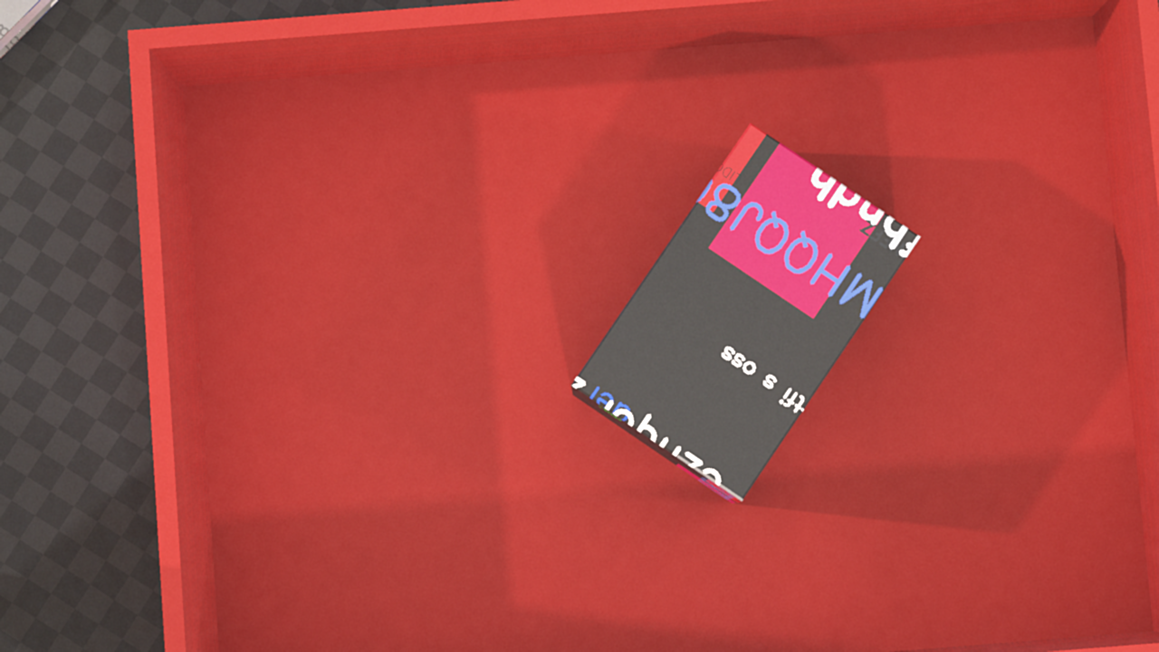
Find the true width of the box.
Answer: 75 mm
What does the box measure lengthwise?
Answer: 121 mm
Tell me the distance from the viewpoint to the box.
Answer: 842 mm
